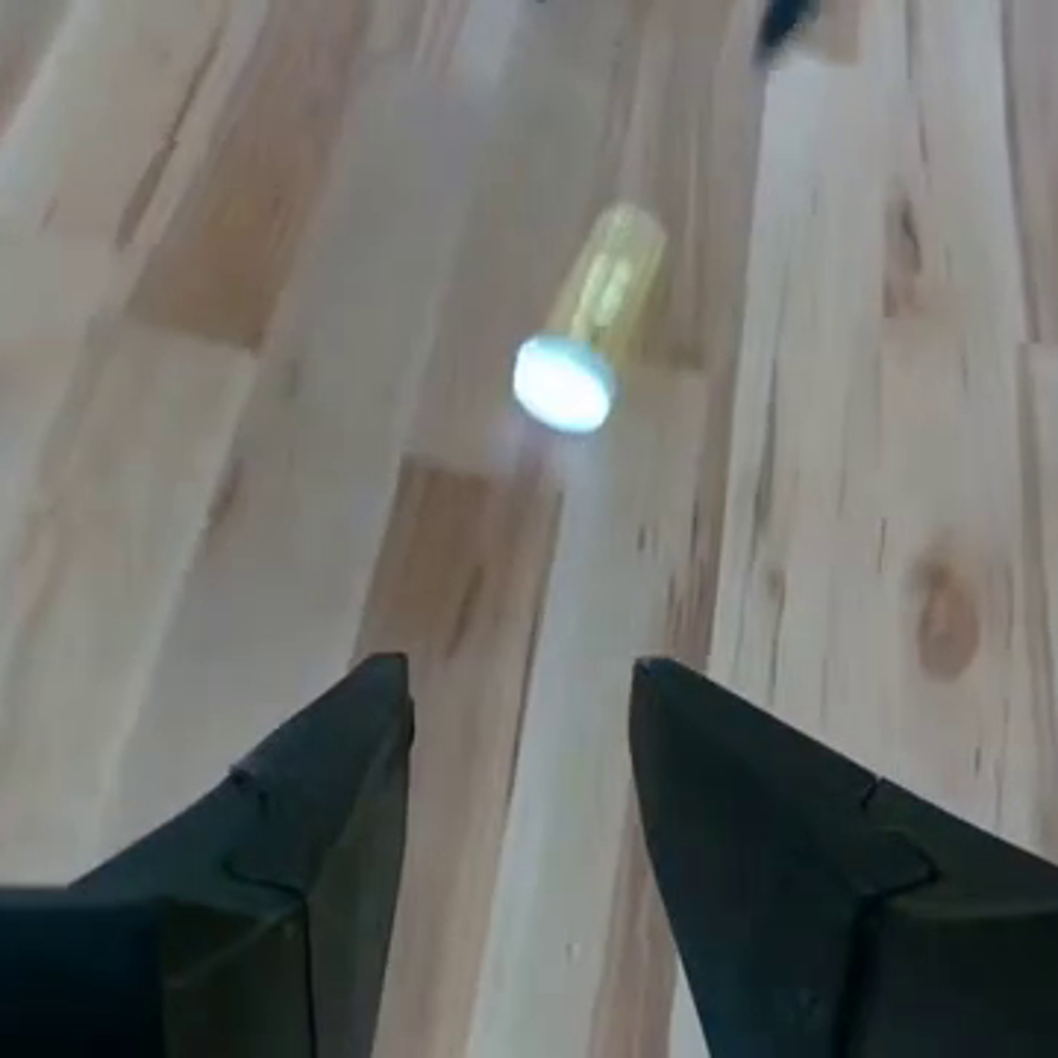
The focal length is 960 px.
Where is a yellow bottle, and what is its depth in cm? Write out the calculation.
Location: (571, 362)
Opposite edges: (557, 302), (639, 336)
Size in pixels = √((639 - 557)² + (336 - 302)²) = 89 px
Real size ≈ 2.5 cm
Depth = focal length · real size / size in pixels = 960 · 2.5 / 89 = 27.0 cm
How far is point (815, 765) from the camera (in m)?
0.08
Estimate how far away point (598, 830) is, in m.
0.22
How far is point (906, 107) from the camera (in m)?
0.33
